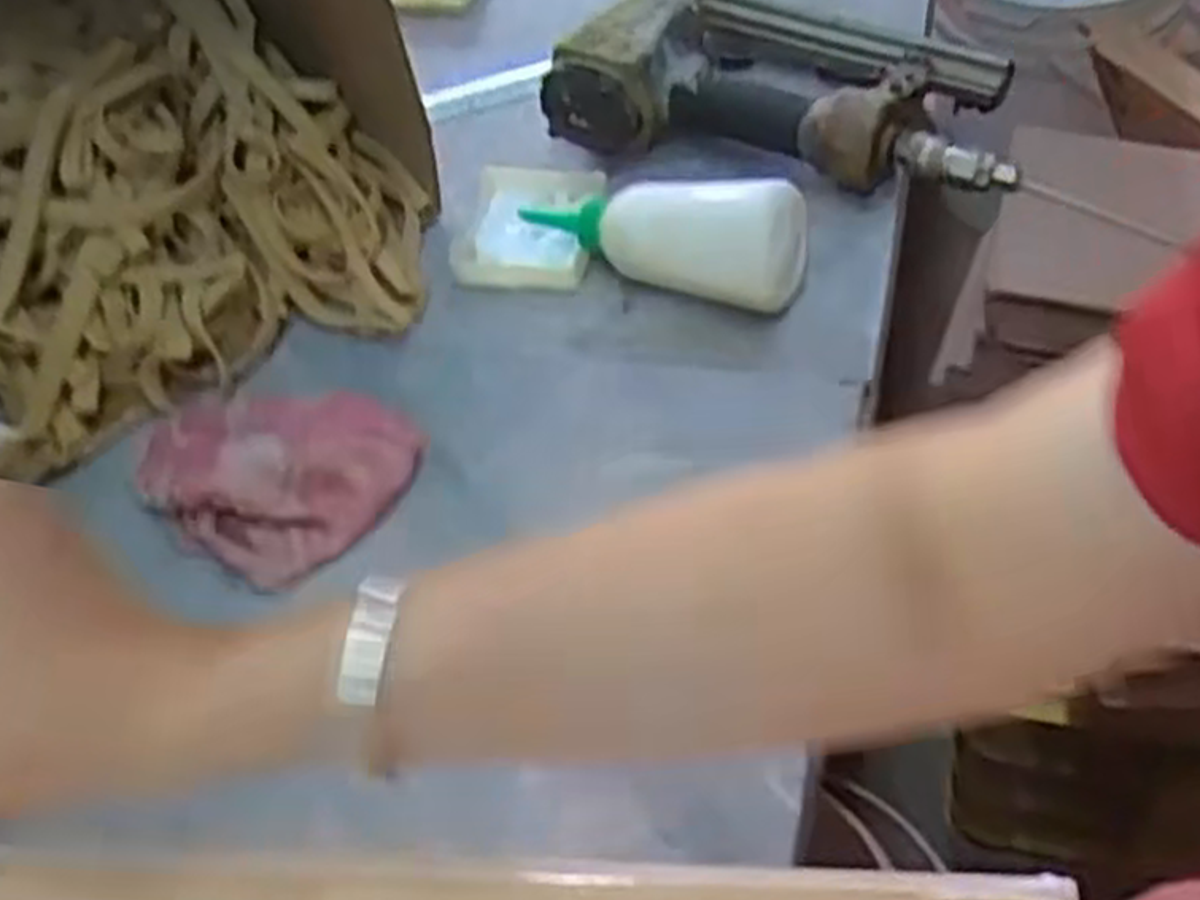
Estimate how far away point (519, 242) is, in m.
0.67
